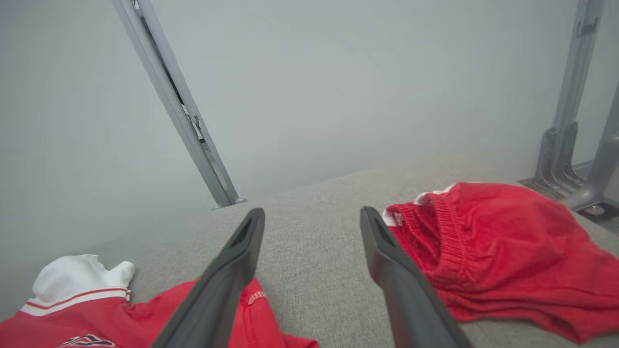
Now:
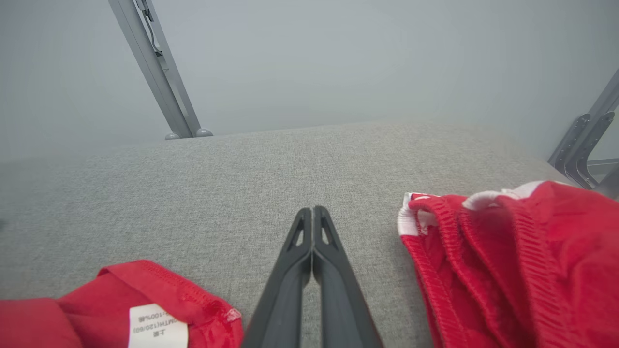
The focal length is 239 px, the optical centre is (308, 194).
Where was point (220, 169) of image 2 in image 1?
[270, 216]
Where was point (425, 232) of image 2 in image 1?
[401, 224]
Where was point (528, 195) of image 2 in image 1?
[447, 191]
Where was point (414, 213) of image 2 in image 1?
[391, 214]
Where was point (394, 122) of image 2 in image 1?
[383, 166]
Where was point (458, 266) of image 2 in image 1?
[416, 233]
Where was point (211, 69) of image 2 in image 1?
[243, 152]
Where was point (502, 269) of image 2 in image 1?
[437, 229]
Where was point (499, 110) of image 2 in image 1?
[475, 140]
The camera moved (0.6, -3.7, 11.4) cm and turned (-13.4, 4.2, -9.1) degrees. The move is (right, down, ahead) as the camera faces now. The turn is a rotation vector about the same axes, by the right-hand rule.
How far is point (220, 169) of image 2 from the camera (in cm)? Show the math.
In image 1: (270, 216)
Lens distortion: small
Corrected for the turn = (270, 216) rotated by (13.4, -4.2, 9.1) degrees = (253, 152)
Shift in x = 253 − 220 = 33 px
Pixels from centre = 253 − 308 = -55 px
Depth = (focal length × move right − pixels from centre × move ahead) ÷ shift = (239 × 0.6 − (-55) × 11.4) ÷ 33 = (143.4 − (-627)) ÷ 33 = 770.4 ÷ 33 = 23.3 cm
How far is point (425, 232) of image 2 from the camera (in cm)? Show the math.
In image 1: (401, 224)
Lens distortion: small
Corrected for the turn = (401, 224) rotated by (13.4, -4.2, 9.1) degrees = (379, 181)
Shift in y = 181 − 232 = -51 px
Pixels from centre = 181 − 194 = -13 px
Depth = (focal length × move down − pixels from centre × move ahead) ÷ shift = (239 × (-3.7) − (-13) × 11.4) ÷ (-51) = (-884.3 − (-148.2)) ÷ (-51) = -736.1 ÷ (-51) = 14.4 cm
